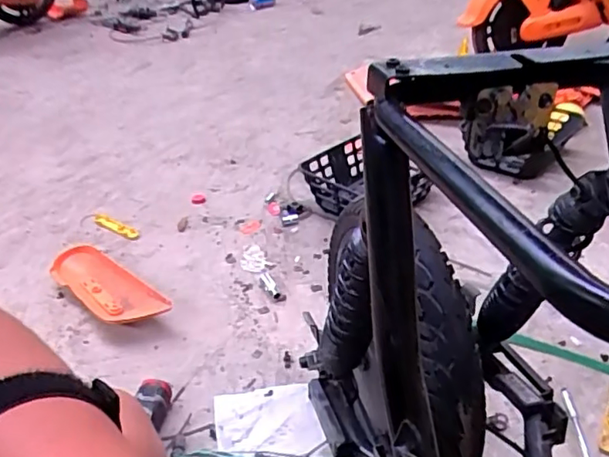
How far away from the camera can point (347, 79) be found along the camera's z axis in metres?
1.74

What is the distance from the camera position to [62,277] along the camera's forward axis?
1.13 metres

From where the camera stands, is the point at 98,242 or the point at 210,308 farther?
the point at 98,242

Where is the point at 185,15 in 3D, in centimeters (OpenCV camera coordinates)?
(-33.6, -60.4, 163.9)

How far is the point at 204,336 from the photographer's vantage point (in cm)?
106.6

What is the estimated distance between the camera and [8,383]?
0.823 ft

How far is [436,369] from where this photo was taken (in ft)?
1.85

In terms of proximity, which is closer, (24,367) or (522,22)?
(24,367)

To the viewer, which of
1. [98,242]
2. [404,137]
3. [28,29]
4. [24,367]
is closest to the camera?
[24,367]

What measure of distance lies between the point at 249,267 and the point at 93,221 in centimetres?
37.7

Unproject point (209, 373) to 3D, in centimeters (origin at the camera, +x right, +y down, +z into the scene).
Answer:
(-16.2, 24.7, 99.0)

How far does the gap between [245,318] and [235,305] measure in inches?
1.62

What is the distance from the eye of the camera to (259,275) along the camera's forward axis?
117.8 cm

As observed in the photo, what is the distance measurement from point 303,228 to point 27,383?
42.40 inches

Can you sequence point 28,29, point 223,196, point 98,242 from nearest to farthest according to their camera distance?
point 98,242
point 223,196
point 28,29

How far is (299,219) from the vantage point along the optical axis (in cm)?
134.6

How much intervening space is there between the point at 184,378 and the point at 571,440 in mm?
623

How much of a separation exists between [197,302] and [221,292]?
0.164 feet

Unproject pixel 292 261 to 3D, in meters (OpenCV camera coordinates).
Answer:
(-0.026, 0.069, 1.219)

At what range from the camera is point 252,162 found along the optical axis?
5.032 ft

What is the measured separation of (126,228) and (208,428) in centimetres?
54.5

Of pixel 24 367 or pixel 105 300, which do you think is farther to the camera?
pixel 105 300

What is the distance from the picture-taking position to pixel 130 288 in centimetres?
109.4
